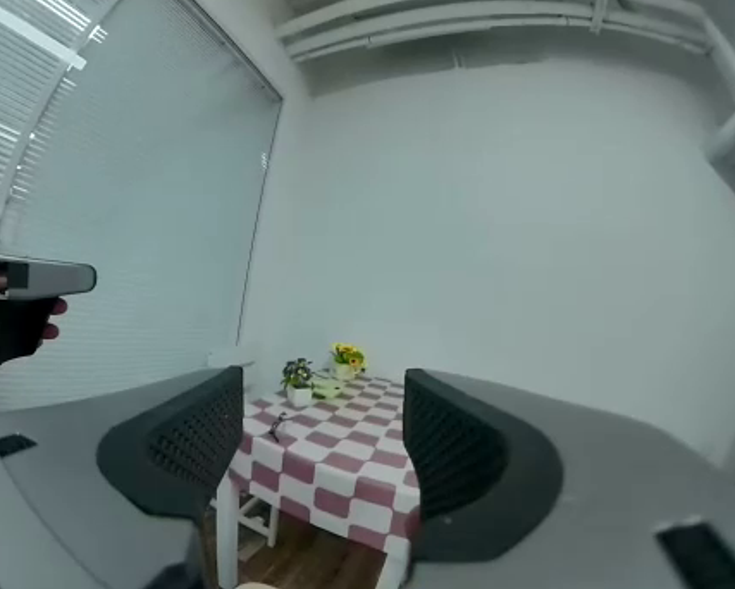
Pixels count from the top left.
Distance of the spot at pixel [124, 121] from the lens? [m] Leave out the unit. -> 0.54
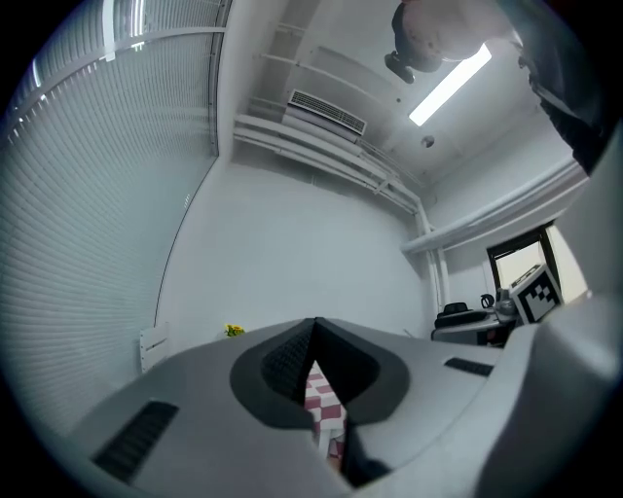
Distance of the spot at pixel [391, 246] from the lens? [m] Leave out the unit. -> 2.21
